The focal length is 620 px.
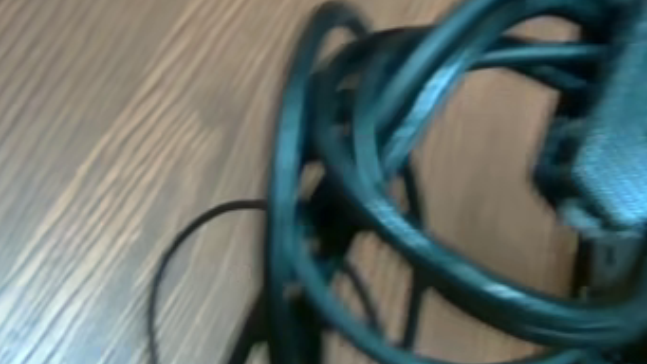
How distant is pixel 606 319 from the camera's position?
10.5cm

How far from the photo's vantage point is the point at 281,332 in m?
0.10

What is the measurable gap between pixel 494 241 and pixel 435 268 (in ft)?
1.36

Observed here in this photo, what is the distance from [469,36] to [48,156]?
34.7cm

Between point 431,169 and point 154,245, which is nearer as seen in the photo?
point 154,245

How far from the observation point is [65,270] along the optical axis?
360 millimetres

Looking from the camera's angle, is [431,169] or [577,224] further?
[431,169]

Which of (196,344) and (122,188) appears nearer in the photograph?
(196,344)

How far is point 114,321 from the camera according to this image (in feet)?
1.17

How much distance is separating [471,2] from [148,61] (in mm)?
381

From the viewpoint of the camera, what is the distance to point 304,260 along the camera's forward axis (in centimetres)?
9.4

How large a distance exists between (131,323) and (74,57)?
0.20m

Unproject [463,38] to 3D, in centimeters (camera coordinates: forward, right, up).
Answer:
(10.6, 2.3, 2.4)

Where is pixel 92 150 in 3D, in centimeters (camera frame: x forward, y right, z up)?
(40.2, -15.4, 2.1)

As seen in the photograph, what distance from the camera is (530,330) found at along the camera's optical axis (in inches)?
3.95

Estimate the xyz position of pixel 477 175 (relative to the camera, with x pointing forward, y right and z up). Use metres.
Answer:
(0.516, 0.125, 0.005)

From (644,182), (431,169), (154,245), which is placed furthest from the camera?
(431,169)

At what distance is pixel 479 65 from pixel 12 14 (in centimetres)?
41.2

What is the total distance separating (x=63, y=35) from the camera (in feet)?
1.43

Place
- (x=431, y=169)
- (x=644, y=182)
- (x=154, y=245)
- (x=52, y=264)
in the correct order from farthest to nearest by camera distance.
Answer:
(x=431, y=169), (x=154, y=245), (x=52, y=264), (x=644, y=182)

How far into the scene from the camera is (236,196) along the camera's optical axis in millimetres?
426

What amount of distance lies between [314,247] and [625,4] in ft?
0.24

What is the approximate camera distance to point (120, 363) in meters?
0.35
